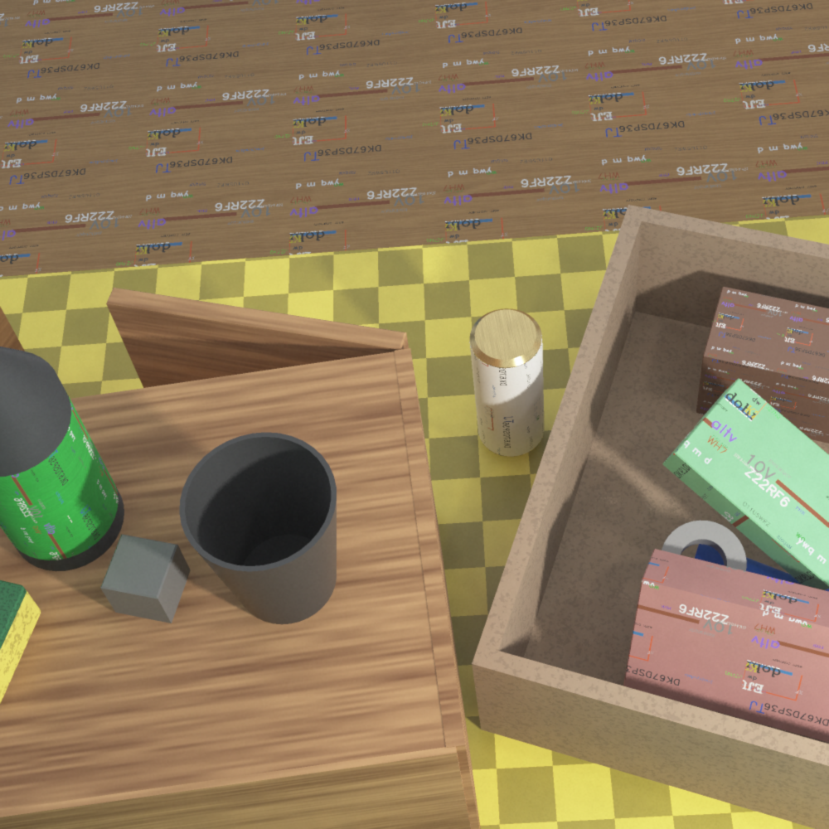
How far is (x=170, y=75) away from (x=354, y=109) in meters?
0.33

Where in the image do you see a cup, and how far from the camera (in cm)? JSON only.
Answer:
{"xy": [266, 523], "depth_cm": 85.2}

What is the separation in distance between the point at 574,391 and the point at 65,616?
39.6 centimetres

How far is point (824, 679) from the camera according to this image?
3.018ft

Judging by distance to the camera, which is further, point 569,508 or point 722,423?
point 569,508

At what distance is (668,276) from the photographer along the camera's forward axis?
1165 millimetres

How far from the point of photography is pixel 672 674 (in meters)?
0.96

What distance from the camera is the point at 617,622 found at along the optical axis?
106.8 centimetres

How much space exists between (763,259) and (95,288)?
57.9 cm

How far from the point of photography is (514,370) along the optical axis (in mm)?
1050

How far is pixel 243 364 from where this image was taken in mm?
1000

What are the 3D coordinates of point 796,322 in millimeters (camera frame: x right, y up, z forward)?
(286, 69, 1086)

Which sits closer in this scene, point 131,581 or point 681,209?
point 131,581

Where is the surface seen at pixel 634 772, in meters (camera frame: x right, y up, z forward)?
(0.153, -0.248, 1.004)

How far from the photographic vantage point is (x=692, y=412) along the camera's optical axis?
116.0cm

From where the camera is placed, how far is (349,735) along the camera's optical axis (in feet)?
2.62

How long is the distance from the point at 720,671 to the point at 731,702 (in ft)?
0.08
